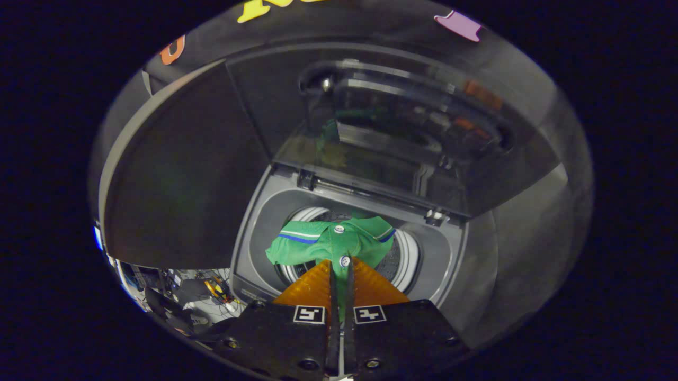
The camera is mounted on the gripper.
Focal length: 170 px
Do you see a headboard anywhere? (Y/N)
N
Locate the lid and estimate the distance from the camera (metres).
381,132, 0.17 m
